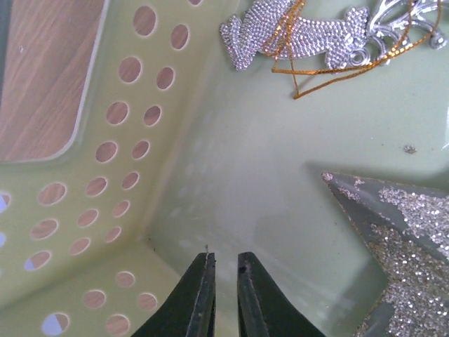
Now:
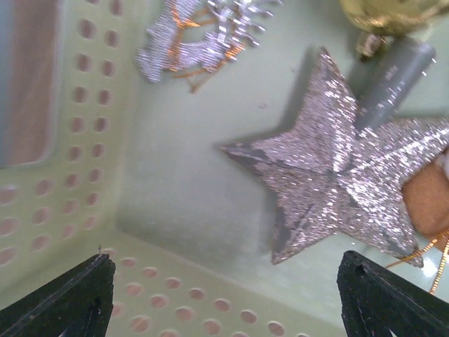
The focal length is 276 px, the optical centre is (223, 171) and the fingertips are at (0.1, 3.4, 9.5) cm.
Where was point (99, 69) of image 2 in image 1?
[167, 35]
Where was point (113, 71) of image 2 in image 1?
[185, 41]
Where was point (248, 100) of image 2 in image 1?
[387, 132]
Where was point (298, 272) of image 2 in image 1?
out of view
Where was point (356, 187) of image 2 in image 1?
out of view
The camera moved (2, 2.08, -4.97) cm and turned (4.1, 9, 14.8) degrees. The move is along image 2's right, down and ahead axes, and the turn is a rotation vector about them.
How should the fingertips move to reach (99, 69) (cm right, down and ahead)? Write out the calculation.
In image 1: (167, 35)
Lens distortion: small
Without the rotation = (167, 35) rotated by (-4.1, -9, -14.8) degrees = (91, 77)
Disparity in x = 91 − 99 = -8 px, too small to triangulate
Depth ≈ 14.0 cm
Right of the camera = (x − centre x) × depth ÷ focal length = (99 − 223) × 14.0 ÷ 276 = -6.3 cm
Down from the camera = (y − centre y) × depth ÷ focal length = (69 − 171) × 14.0 ÷ 276 = -5.2 cm
From the fingertips = (right, down, depth) − fingertips = (-6.3, -5.2, 14.0) − (0.1, 3.4, 9.5) = (-6.4, -8.6, 4.5) cm
Between the fingers? no
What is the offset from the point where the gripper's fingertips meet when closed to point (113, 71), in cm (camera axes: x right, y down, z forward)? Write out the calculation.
In image 1: (185, 41)
Lens distortion: small
Without the rotation = (185, 41) rotated by (-4.1, -9, -14.8) degrees = (111, 79)
Disparity in y = 79 − 71 = 8 px, too small to triangulate
Depth ≈ 14.6 cm
Right of the camera = (x − centre x) × depth ÷ focal length = (113 − 223) × 14.6 ÷ 276 = -5.8 cm
Down from the camera = (y − centre y) × depth ÷ focal length = (71 − 171) × 14.6 ÷ 276 = -5.3 cm
From the fingertips = (right, down, depth) − fingertips = (-5.8, -5.3, 14.6) − (0.1, 3.4, 9.5) = (-5.9, -8.7, 5.1) cm
Between the fingers? no
